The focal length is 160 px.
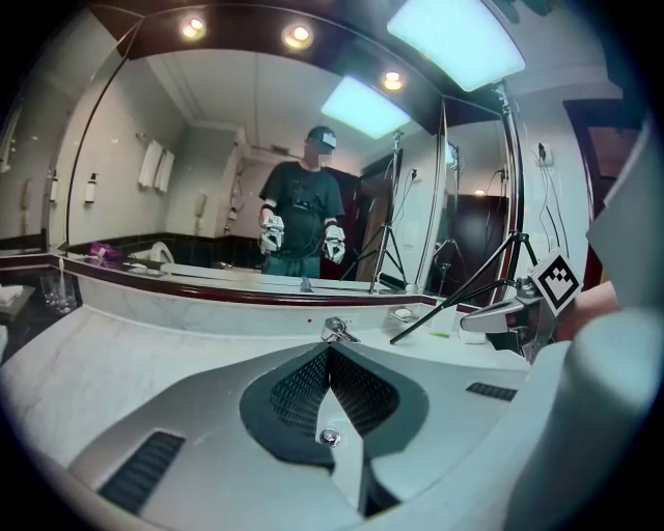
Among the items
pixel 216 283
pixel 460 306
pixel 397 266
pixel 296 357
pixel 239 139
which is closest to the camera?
pixel 296 357

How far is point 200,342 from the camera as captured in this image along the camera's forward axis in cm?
28.6

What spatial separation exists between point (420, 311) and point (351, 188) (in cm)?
181.1

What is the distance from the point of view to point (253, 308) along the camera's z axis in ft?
1.152

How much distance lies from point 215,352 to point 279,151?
93.90 inches

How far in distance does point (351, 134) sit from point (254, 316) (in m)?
1.914

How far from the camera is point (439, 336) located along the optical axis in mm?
518

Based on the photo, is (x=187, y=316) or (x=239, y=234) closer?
(x=187, y=316)

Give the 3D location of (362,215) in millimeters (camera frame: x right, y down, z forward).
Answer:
(431, -634, 1978)

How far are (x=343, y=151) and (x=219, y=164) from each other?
143.1 cm

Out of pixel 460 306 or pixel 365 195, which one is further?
pixel 365 195

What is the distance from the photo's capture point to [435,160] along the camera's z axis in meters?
0.844

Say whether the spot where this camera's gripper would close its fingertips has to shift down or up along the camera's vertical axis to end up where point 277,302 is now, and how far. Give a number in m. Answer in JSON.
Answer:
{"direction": "down", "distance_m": 0.043}

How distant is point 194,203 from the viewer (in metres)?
1.253

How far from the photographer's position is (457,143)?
0.670 m

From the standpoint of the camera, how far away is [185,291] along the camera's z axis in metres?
0.282

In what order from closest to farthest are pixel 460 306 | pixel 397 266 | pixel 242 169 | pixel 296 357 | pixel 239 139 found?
pixel 296 357 → pixel 460 306 → pixel 397 266 → pixel 239 139 → pixel 242 169

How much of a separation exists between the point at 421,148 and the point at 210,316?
5.121ft

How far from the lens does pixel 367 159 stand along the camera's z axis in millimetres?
1712

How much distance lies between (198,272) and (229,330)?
55.8 centimetres

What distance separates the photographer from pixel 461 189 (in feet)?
2.339

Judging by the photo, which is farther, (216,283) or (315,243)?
(315,243)

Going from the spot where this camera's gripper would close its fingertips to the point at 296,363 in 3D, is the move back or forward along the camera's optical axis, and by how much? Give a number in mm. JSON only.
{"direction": "back", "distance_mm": 30}

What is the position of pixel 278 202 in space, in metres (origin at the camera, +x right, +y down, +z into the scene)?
(-0.303, -0.360, 0.869)

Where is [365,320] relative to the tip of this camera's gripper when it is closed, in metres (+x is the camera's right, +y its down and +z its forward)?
(0.112, 0.139, 0.385)

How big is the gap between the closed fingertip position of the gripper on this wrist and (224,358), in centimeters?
32.6

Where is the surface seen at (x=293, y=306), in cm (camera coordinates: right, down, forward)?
(-9.3, 11.0, 38.5)
